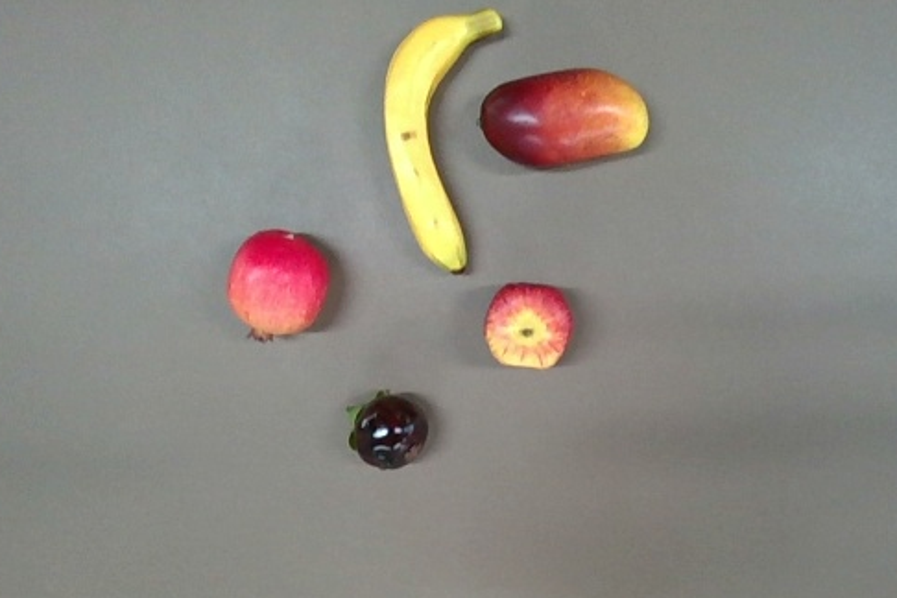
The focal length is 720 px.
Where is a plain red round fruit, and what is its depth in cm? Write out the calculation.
Pixel: (277, 283)
Edges: (279, 229), (279, 336)
Apparent size = 336 − 229 = 107 px
Physical size ≈ 8.1 cm
Depth = focal length × physical size ÷ apparent size = 720 × 8.1 ÷ 107 = 54.5 cm
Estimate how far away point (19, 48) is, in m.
0.554
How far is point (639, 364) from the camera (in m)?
0.598
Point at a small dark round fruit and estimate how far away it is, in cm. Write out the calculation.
Pixel: (392, 430)
Edges: (378, 468), (402, 396)
Apparent size = √((402 − 378)² + (468 − 396)²) = 76 px
Physical size ≈ 6.1 cm
Depth = focal length × physical size ÷ apparent size = 720 × 6.1 ÷ 76 = 57.8 cm
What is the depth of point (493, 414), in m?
0.611
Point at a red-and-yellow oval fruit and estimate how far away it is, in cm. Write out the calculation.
Pixel: (562, 117)
Edges: (484, 134), (645, 102)
Apparent size = √((645 − 484)² + (134 − 102)²) = 164 px
Physical size ≈ 11.9 cm
Depth = focal length × physical size ÷ apparent size = 720 × 11.9 ÷ 164 = 52.2 cm
